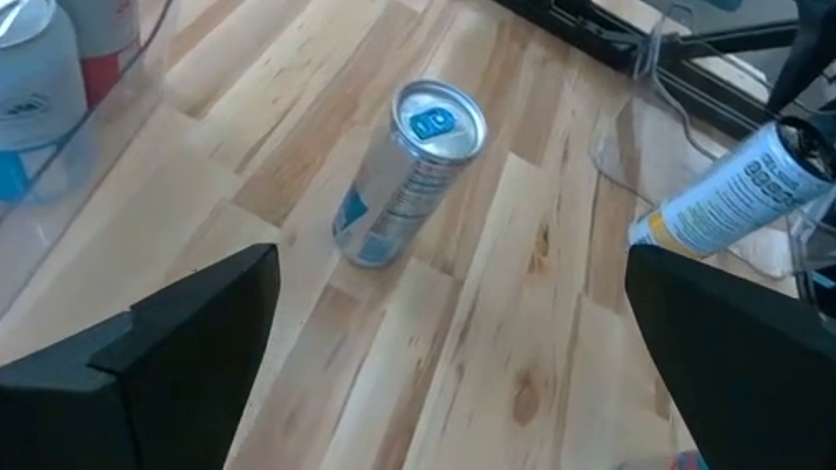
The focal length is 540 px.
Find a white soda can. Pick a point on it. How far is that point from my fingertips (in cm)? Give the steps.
Where the fingertips would meet: pixel (462, 270), depth ≈ 11.0 cm
White soda can: pixel (782, 169), depth ≈ 35.1 cm
Ahead = object depth − fingertip depth = 35.1 − 11.0 = 24.1 cm
Right of the fingertips ≈ 23.4 cm
Down from the fingertips ≈ -2.4 cm
Distance = √(ahead² + right² + down²) = √(24.1² + 23.4² + (-2.4)²) = 33.7 cm
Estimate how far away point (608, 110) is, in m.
0.566
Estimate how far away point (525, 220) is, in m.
0.440
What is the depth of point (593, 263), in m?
0.441
